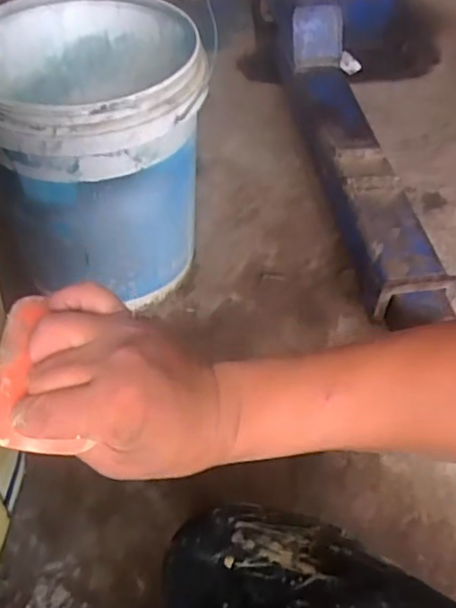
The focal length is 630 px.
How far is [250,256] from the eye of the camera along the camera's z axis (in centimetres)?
99.6

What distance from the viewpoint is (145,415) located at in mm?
320

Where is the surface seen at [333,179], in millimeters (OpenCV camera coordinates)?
(184, -216, 1092)

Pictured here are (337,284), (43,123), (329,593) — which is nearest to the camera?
(329,593)

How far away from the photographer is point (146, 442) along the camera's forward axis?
327 mm

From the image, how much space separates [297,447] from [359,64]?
114.3 centimetres

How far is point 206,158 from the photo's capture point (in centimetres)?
118.4

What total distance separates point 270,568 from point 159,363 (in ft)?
0.712

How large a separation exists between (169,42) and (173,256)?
29.2cm

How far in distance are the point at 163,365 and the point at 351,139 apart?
81.8 centimetres

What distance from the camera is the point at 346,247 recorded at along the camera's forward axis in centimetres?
101.5

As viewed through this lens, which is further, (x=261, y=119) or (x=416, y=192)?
(x=261, y=119)

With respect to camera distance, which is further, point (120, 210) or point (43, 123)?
point (120, 210)

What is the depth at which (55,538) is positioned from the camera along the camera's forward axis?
28.29 inches

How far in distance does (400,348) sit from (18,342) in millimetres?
222

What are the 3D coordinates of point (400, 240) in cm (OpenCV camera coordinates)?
(24.8, -9.1, 90.4)

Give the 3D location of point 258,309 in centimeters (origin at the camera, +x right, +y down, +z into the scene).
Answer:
(4.5, 0.8, 92.1)

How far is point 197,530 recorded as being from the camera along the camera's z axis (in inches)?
21.47

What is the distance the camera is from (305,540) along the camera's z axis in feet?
1.600

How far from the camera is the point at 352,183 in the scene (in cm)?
96.0

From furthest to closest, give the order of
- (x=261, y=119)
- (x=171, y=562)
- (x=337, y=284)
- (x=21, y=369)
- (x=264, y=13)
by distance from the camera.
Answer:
1. (x=264, y=13)
2. (x=261, y=119)
3. (x=337, y=284)
4. (x=171, y=562)
5. (x=21, y=369)

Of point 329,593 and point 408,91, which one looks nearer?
point 329,593

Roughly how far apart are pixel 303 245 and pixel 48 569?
604mm
